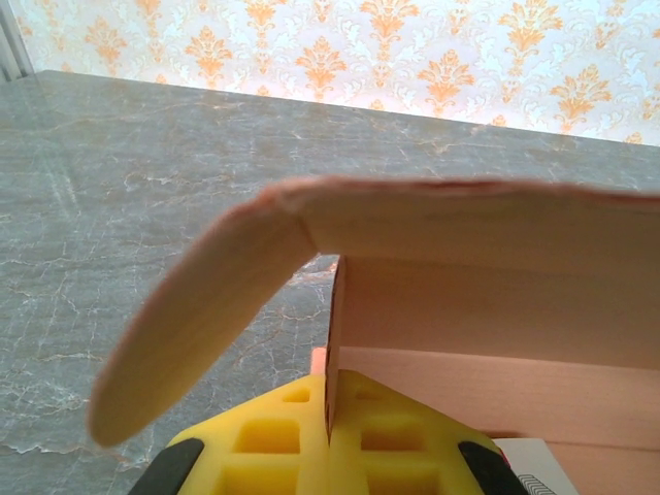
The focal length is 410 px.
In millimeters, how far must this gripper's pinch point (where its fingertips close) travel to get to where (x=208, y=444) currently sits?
36

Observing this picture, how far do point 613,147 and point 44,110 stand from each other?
0.590 metres

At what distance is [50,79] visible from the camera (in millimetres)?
500

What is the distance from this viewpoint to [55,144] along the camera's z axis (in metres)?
0.359

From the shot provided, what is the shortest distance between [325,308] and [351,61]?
346 millimetres

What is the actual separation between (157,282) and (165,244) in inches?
1.32

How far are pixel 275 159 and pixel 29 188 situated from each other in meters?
0.189

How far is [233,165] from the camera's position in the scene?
0.342 metres

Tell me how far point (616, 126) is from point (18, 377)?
0.557 meters

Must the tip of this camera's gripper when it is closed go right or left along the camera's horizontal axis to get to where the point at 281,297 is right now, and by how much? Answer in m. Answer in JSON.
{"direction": "left", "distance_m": 0.025}

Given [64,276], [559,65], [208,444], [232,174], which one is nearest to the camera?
[208,444]

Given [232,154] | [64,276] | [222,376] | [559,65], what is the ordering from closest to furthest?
1. [222,376]
2. [64,276]
3. [232,154]
4. [559,65]

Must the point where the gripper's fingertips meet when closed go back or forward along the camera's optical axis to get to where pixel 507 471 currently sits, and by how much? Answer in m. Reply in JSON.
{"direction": "back", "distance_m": 0.037}

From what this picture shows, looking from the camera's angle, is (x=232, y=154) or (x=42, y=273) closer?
(x=42, y=273)

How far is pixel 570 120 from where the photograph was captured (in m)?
0.445

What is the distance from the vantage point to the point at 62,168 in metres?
0.326

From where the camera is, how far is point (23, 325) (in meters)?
0.201

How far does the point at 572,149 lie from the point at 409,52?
19.8 centimetres

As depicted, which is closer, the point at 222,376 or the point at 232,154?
the point at 222,376

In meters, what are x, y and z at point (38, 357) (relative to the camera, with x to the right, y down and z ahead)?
(-0.133, 0.051, 0.187)

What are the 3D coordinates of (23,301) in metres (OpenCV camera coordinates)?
(-0.160, 0.028, 0.213)

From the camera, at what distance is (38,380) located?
0.178 m

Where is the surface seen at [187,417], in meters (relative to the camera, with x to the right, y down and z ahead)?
(-0.057, 0.070, 0.168)

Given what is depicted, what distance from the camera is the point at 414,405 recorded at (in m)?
0.076

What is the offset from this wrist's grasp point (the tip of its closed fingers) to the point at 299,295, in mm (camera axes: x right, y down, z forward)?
(-15, -9, 133)

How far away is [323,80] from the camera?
481 millimetres

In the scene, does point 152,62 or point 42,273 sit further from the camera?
point 152,62
